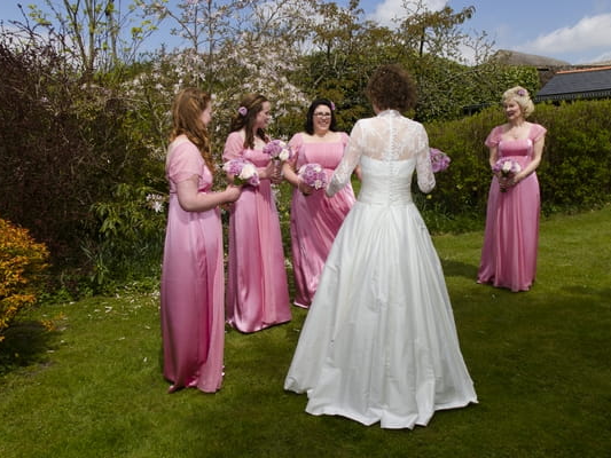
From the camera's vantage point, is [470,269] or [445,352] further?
[470,269]

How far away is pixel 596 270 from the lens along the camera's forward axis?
8.06 metres

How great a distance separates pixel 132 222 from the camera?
802 cm

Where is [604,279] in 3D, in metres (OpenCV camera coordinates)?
(4.11, 0.70, 7.59)

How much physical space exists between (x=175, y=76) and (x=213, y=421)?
21.2ft

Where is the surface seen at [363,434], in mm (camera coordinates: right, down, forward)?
(397, 1398, 3767)

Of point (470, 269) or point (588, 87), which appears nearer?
point (470, 269)

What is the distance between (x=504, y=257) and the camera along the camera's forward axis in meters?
7.30

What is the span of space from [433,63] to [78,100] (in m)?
11.7

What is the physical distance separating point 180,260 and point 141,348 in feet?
6.13

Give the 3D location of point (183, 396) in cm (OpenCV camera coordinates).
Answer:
(-97, 134, 446)

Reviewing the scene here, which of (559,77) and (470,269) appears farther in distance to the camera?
(559,77)

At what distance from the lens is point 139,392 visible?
4610 mm

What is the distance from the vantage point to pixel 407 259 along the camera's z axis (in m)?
3.91

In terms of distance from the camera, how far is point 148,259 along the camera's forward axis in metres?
8.39

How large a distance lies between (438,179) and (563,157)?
270cm

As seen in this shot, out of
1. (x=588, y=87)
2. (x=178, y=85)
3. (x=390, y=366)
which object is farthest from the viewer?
(x=588, y=87)

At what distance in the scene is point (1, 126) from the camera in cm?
741

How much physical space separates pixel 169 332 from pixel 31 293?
5.78 ft

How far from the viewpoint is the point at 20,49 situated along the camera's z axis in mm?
8409

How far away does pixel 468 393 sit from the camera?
4143mm

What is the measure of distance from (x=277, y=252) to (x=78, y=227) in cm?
364

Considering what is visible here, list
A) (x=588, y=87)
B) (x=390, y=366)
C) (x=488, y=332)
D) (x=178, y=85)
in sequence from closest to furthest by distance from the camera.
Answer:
(x=390, y=366) < (x=488, y=332) < (x=178, y=85) < (x=588, y=87)
